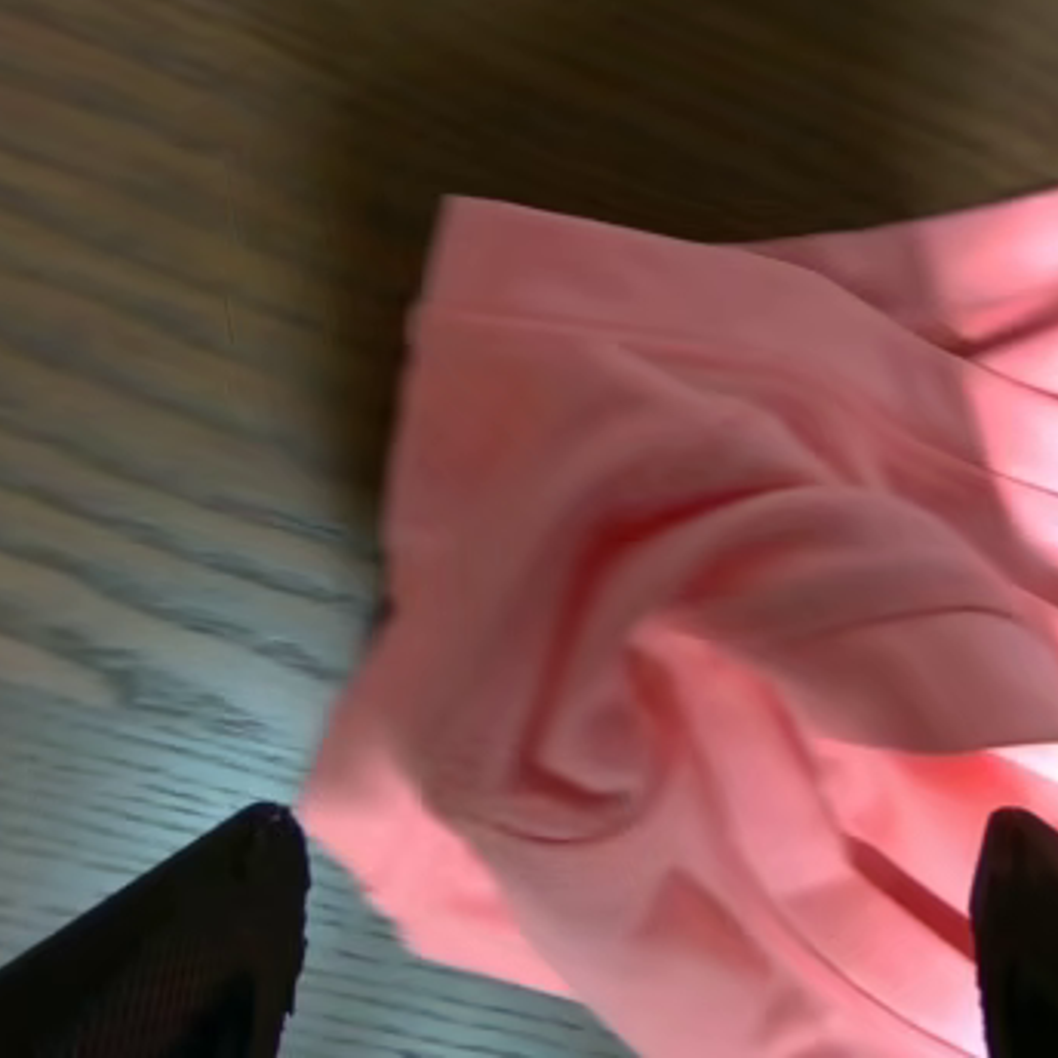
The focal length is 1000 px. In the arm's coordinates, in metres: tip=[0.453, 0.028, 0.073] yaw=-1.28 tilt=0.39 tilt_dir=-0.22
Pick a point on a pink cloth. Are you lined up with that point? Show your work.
Pink cloth: pixel (1053, 502)
Spot straight below the gripper: (530, 644)
Error right in the image ≈ 0.097 m
Error up in the image ≈ 0.024 m
Image right, in the arm's axes = (cos(yaw), sin(yaw)) = (cos(-1.28), sin(-1.28)) = (0.287, -0.958)
Image up, in the arm's axes = (-sin(yaw), cos(yaw)) = (0.958, 0.287)
Move = error right * image right + error up * image up = 0.097 * (0.287, -0.958) + 0.024 * (0.958, 0.287) = (0.051, -0.086) m
Goal = tip + move = (0.453, 0.028) + (0.051, -0.086) = (0.504, -0.058) m
Length of the move = sqrt(0.051^2 + (-0.086)^2) = 0.100 m
Lined up (within 0.02 m)? 0.100 >= 0.02, so no
